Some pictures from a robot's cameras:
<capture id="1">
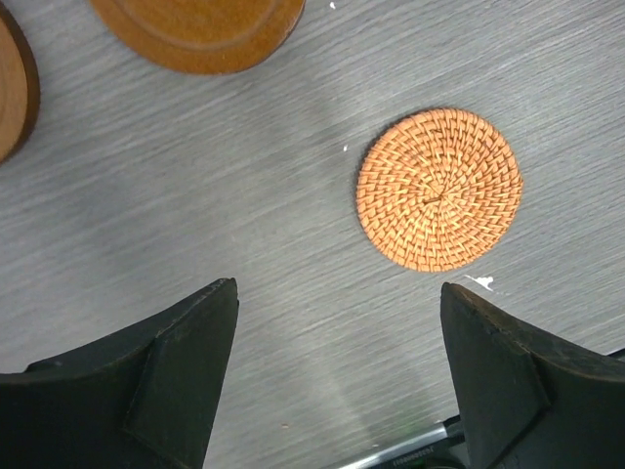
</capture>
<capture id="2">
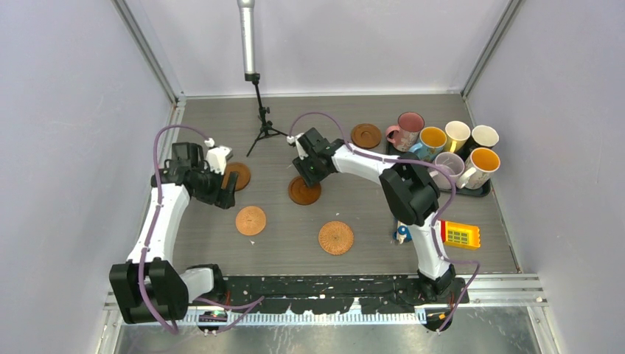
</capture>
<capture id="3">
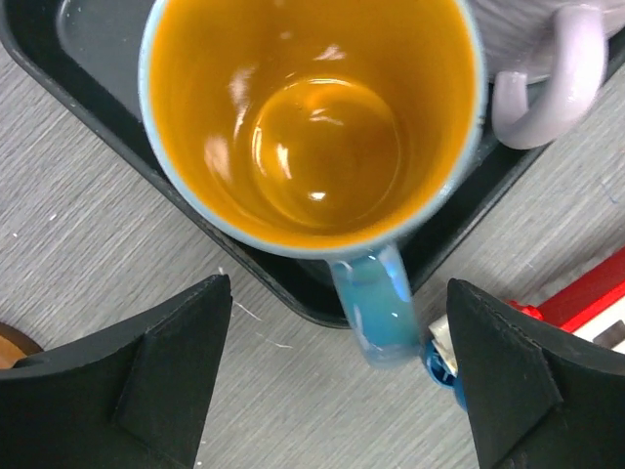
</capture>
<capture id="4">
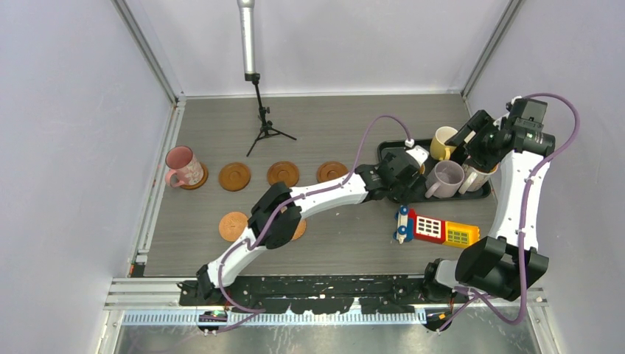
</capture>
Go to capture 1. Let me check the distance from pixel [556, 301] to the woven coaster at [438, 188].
12.4cm
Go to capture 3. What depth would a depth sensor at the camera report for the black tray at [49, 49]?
21.6cm
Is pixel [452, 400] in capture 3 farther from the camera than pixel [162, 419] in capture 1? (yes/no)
yes
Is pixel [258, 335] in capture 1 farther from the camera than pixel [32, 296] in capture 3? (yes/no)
yes
